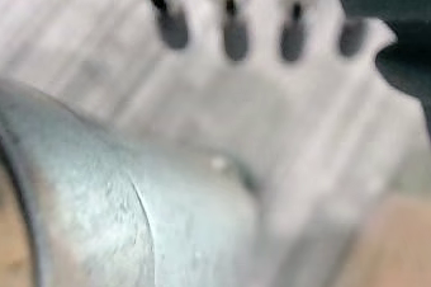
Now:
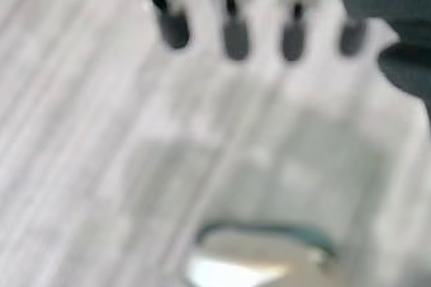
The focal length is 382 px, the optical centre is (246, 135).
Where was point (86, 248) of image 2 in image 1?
out of view
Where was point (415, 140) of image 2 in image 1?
[344, 92]
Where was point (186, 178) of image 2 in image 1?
[108, 94]
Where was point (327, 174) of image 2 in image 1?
[256, 112]
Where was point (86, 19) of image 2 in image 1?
out of view
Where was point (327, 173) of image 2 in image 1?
[256, 111]
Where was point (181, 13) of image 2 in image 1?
on the gripper
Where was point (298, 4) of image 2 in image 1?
on the gripper
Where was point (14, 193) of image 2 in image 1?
out of view
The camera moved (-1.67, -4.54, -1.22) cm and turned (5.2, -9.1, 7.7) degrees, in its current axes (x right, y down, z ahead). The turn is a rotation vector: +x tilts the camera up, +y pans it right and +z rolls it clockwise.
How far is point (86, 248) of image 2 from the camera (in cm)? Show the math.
Match in image 1: out of view, so can't triangulate
Estimated depth ≈ 48.8 cm
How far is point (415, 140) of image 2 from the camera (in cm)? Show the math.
Match in image 1: (344, 92)
Lens distortion: small
With the camera's turn undone = (344, 92) rotated by (-5.2, 9.1, -7.7) degrees = (406, 108)
Disparity in y = 108 - 140 = -32 px
Pixels from centre = 108 - 135 = -27 px
Depth = (focal length · move down - pixels from centre · move ahead) / disparity = (382 · (-4.54) - (-27) · (-1.22)) / (-32) = (-1734.28 - 32.94) / (-32) = -1767.22 / (-32) = 55.2 cm
